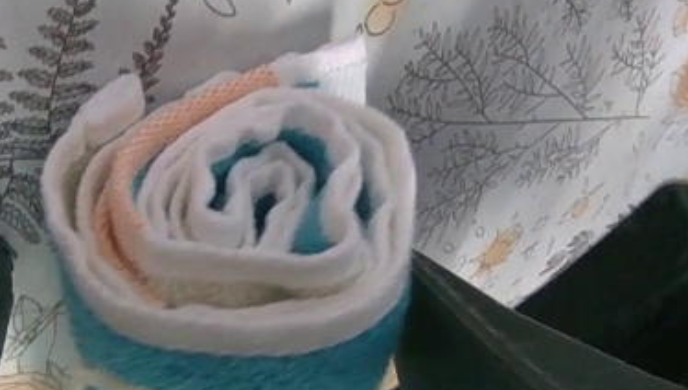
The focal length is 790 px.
point (x=339, y=159) depth - 5.4 inches
point (x=573, y=293) vs point (x=227, y=162) nearer - Point (x=227, y=162)
point (x=114, y=56) range from camera - 5.4 inches
depth reading for point (x=641, y=241) - 7.2 inches
